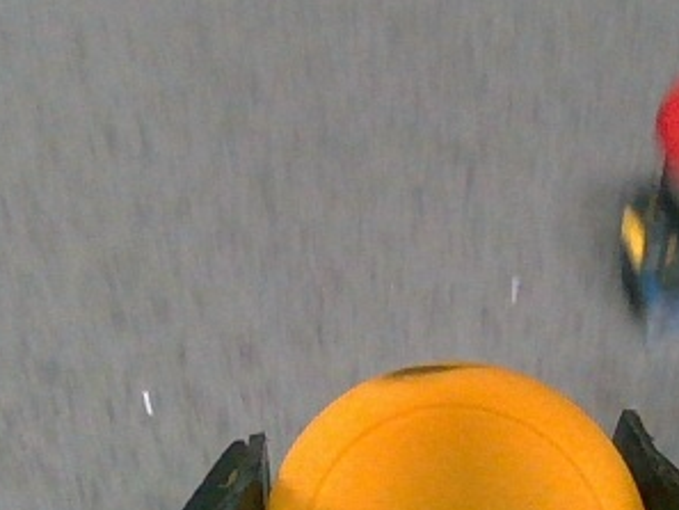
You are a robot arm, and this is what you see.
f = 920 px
| closer to viewer the spot at 540,394 vs the spot at 280,62 | spot at 540,394 |
| closer to camera (the spot at 371,419 vs the spot at 396,197) | spot at 371,419 |
| line length the spot at 396,197 to the spot at 280,62 (meters) | 0.077 |
| 3D dist the spot at 540,394 to the spot at 19,296 (meters) | 0.236 |
| the spot at 19,296 distance from viewpoint (meters) | 0.291 |
| the spot at 565,257 depth from viewpoint (meters) | 0.275 |
